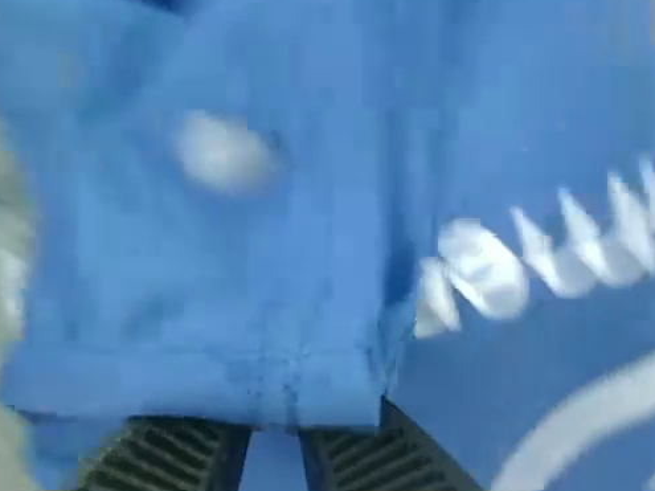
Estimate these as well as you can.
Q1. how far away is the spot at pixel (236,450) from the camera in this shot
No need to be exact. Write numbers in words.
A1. One hundred eleven millimetres.

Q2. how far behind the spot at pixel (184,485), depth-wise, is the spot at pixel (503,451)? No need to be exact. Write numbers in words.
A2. Fifty-four millimetres.

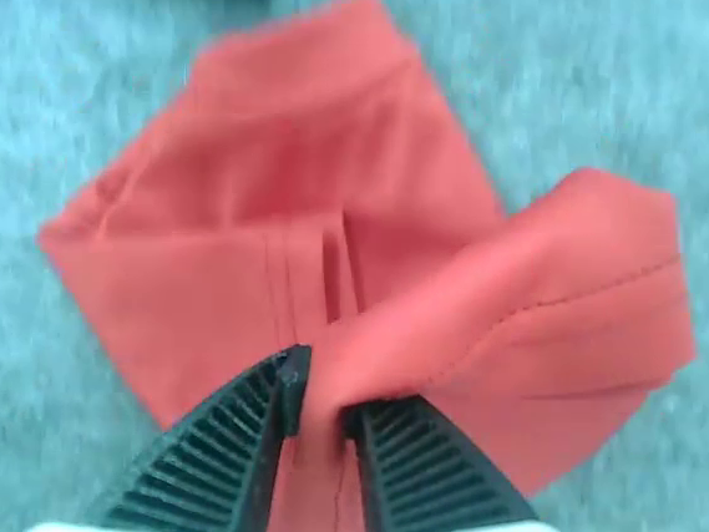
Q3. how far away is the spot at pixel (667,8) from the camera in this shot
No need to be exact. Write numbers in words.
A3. One hundred ninety millimetres.

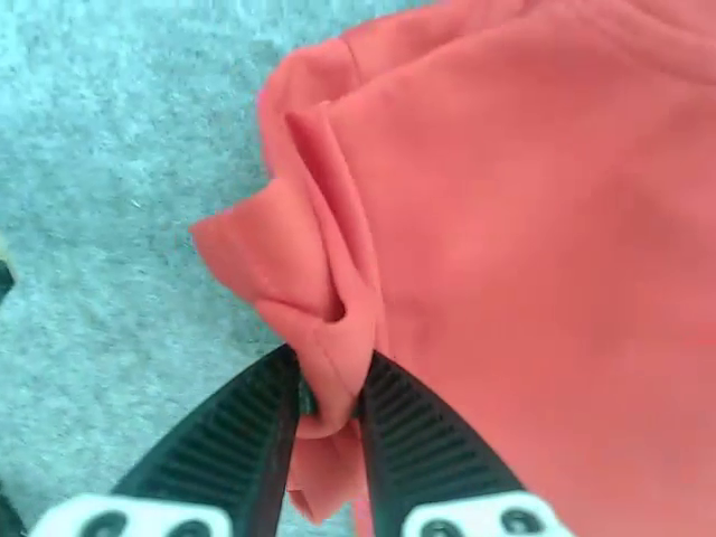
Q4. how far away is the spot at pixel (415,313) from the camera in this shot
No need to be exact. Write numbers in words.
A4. One hundred fifty-four millimetres.

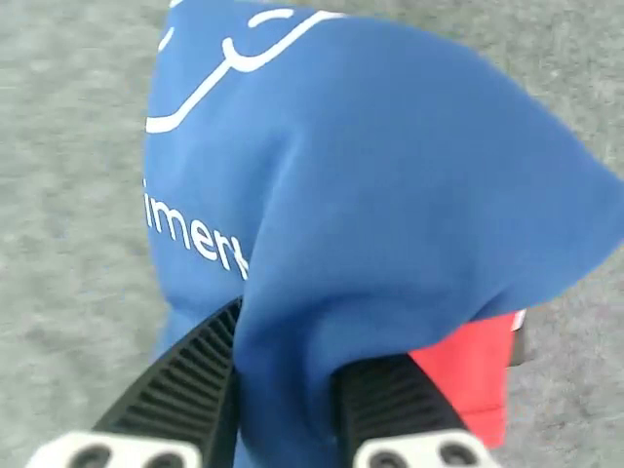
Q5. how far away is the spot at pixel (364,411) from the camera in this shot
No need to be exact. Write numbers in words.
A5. Eighty-eight millimetres.

